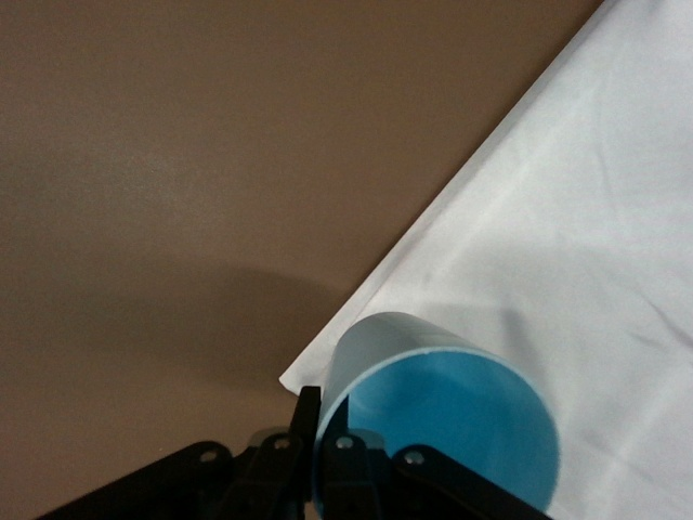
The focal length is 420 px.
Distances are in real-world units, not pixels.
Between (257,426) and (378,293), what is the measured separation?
115 millimetres

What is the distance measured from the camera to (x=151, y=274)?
10.05 inches

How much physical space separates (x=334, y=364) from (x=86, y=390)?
186 millimetres

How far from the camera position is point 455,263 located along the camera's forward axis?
262 millimetres

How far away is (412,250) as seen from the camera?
260 millimetres

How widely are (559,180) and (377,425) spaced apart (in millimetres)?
186

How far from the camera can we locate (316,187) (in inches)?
10.10

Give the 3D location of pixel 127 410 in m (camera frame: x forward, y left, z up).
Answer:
(0.262, 0.140, -0.091)

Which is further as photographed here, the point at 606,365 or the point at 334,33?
the point at 606,365

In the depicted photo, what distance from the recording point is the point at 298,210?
0.257 meters

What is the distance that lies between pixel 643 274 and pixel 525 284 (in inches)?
3.15

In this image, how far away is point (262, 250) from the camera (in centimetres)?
25.8

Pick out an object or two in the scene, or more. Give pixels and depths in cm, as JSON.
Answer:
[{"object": "cup", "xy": [433, 400], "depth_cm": 19.9}]

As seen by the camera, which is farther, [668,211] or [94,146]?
[668,211]

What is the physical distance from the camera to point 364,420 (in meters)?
0.199

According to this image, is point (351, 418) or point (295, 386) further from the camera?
point (295, 386)

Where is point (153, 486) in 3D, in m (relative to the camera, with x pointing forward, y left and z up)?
(0.097, 0.046, -0.052)

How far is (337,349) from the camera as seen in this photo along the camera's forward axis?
19.1 centimetres
